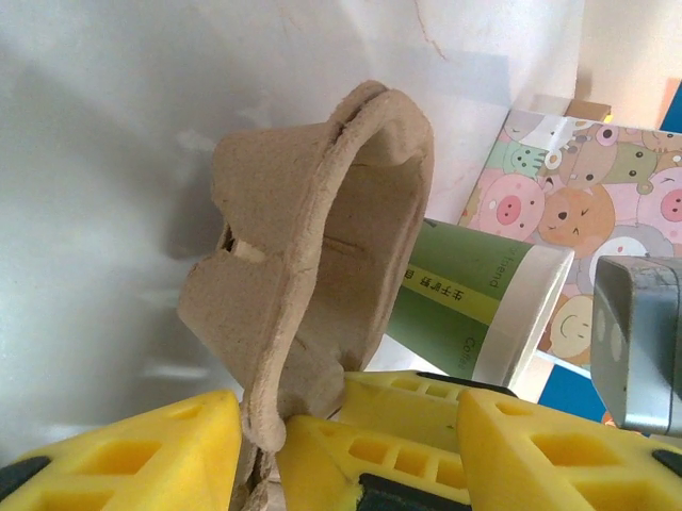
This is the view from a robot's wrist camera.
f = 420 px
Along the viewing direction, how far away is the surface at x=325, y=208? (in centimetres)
It's roughly 9.0 cm from the lens.
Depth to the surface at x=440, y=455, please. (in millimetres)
111 mm from the camera.
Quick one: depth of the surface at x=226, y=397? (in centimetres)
It's 8.7 cm away.
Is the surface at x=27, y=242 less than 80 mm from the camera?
No
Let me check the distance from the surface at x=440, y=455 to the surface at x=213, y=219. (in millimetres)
Around 110 mm, point to point.
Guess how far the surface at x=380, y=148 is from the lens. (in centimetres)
The depth is 12.1 cm.
